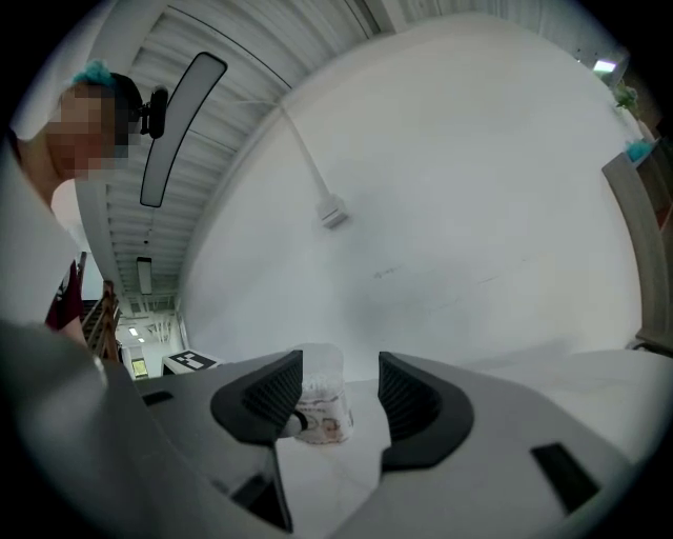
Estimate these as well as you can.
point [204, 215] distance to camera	1.357 metres
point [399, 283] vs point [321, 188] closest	point [399, 283]
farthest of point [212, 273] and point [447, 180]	point [212, 273]
